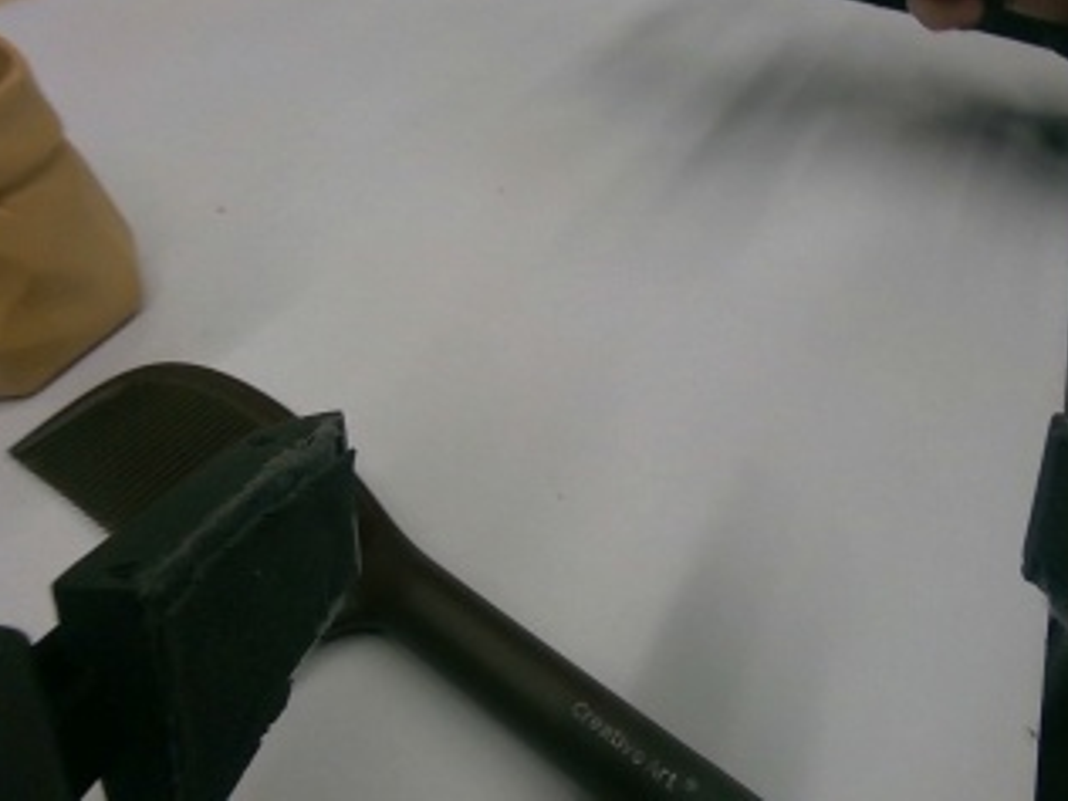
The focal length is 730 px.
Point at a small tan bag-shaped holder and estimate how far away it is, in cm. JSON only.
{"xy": [25, 288], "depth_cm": 18.9}
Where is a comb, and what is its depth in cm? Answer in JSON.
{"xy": [130, 437], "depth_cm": 19.6}
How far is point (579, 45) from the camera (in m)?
0.38
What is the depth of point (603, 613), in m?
0.18
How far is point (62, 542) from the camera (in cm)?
17.9
